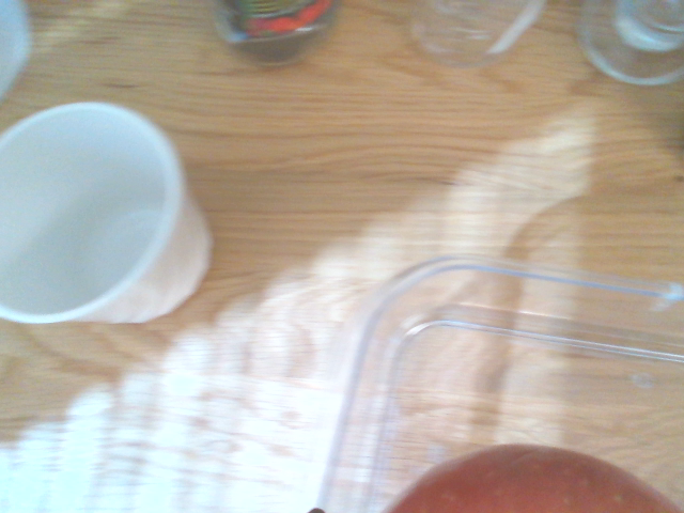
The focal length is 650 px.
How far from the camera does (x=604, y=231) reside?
38.0 cm

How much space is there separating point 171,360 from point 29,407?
8.5cm

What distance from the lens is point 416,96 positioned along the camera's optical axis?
1.334 ft

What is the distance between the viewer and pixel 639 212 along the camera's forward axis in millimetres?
381

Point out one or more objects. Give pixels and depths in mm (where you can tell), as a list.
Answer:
- apple [533, 486]
- white mug [90, 214]: 371 mm

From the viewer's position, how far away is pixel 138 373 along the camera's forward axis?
0.374 m

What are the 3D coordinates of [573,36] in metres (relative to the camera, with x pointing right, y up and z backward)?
(0.144, 0.134, -0.411)

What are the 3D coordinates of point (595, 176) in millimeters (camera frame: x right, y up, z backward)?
(150, 44, -387)

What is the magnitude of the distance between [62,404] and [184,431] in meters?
0.073

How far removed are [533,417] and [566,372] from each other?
3.2 centimetres

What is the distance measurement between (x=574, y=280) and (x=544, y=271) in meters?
0.018

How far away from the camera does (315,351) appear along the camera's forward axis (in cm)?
37.1

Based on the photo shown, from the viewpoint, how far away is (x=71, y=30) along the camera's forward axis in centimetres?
43.4

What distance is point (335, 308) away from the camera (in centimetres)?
37.7

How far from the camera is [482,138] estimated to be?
15.63 inches
